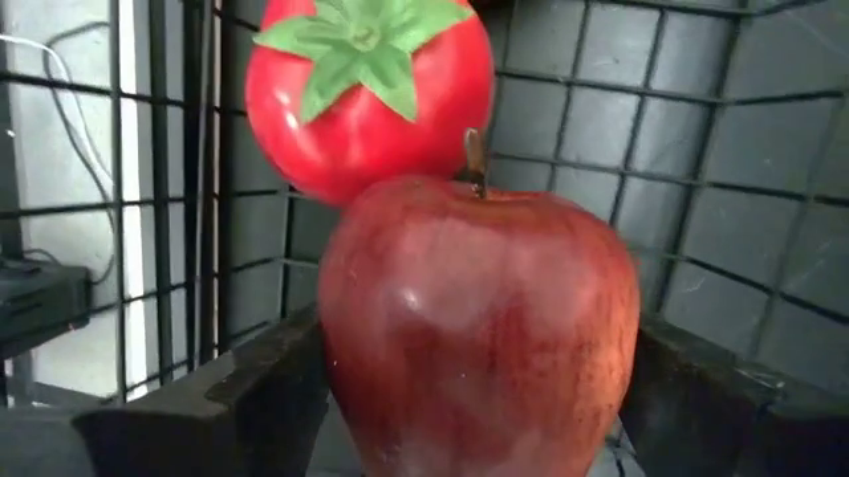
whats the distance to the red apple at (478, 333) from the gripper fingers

0.044 m.

